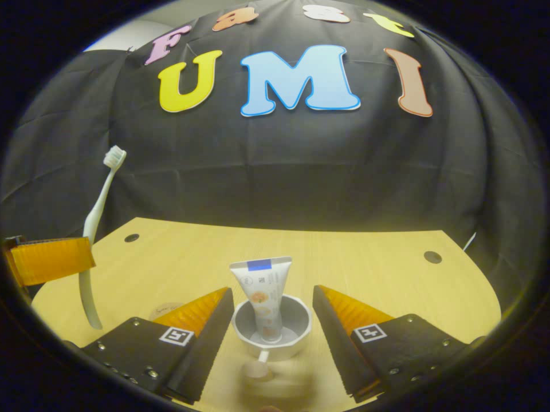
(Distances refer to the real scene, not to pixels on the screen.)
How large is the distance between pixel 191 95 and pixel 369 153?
0.662 m

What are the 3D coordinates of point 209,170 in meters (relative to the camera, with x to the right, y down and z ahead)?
(-0.223, -0.140, 0.588)

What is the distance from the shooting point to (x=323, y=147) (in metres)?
0.485

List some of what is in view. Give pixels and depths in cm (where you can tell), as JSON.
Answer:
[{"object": "white cup", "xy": [295, 337]}, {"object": "white toothpaste", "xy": [262, 286], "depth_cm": 13.6}]

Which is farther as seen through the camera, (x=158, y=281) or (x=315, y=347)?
(x=158, y=281)

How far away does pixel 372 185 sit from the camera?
0.491 m

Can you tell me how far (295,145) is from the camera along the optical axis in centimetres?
50.1

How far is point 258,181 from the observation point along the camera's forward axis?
1.844 ft

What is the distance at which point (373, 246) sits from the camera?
0.406m

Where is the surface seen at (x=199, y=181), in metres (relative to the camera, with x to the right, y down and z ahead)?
(-0.267, -0.099, 0.608)

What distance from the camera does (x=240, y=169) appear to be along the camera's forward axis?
563 millimetres

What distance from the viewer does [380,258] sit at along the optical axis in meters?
0.356

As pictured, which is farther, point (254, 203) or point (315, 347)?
point (254, 203)

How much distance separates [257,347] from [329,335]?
0.077m

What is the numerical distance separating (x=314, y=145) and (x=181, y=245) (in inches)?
18.48

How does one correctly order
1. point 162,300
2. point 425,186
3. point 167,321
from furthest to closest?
1. point 425,186
2. point 162,300
3. point 167,321

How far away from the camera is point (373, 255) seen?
37.1 cm

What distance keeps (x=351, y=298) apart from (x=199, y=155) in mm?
633
